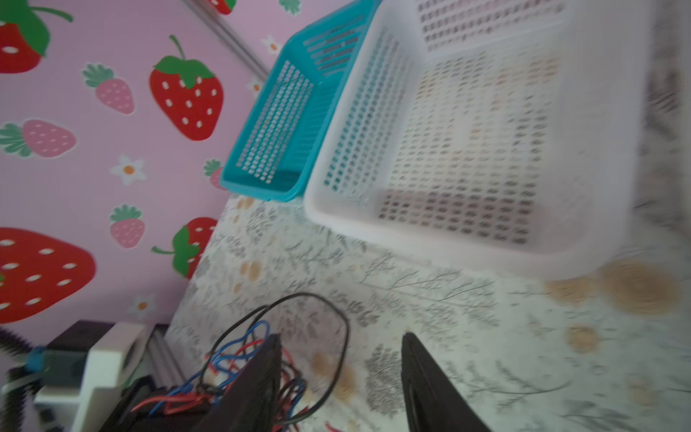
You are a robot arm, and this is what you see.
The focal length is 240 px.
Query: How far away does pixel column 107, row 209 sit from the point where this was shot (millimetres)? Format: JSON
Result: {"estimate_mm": 534}
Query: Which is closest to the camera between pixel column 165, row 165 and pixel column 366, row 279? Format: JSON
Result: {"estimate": "pixel column 366, row 279"}
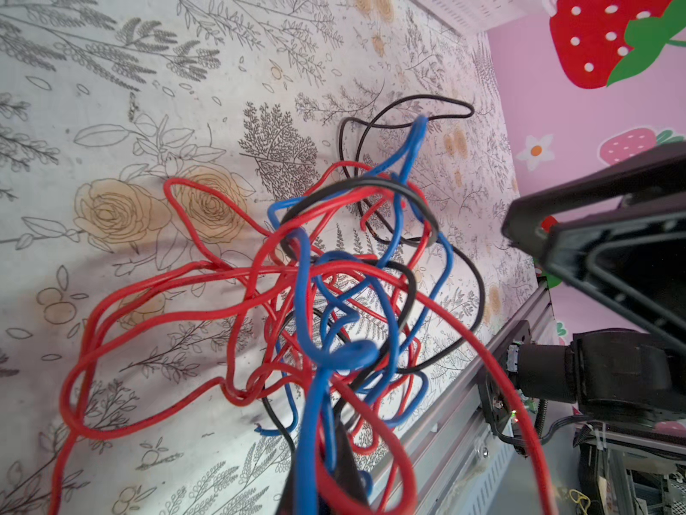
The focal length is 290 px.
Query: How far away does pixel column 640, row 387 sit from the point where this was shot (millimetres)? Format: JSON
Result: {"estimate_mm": 286}
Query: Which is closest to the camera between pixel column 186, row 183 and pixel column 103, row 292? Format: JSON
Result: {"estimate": "pixel column 103, row 292"}
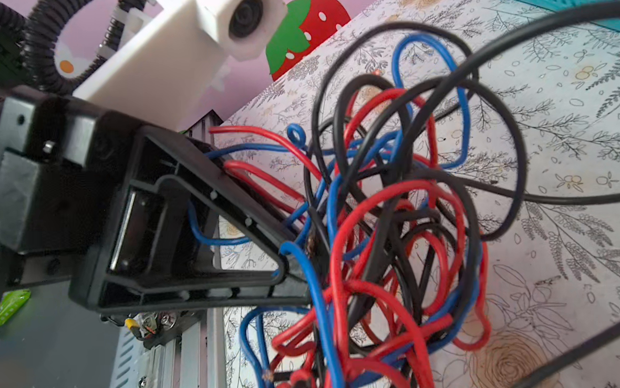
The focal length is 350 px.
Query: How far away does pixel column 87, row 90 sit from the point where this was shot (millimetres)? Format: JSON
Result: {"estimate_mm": 135}
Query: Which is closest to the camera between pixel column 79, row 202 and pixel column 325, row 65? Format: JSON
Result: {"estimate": "pixel column 79, row 202"}
